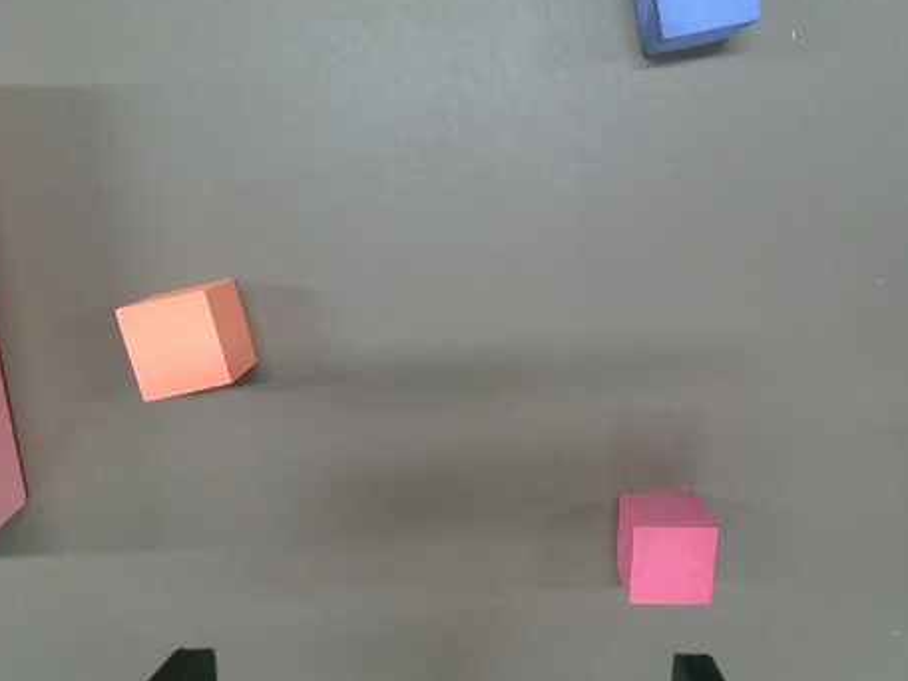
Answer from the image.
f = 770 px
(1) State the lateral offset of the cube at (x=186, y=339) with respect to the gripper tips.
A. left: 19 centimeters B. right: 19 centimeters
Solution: A
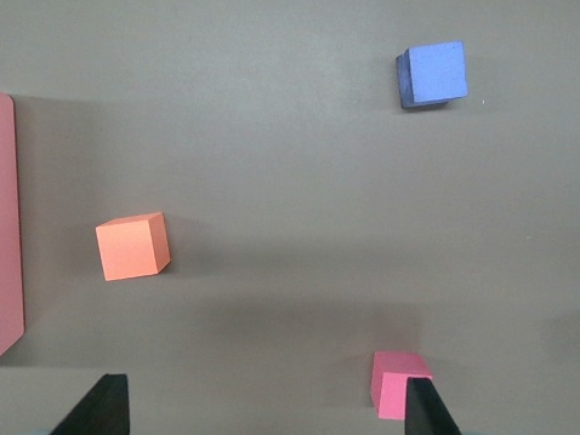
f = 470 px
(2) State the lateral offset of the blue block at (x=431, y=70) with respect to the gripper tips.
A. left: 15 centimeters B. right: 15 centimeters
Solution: B
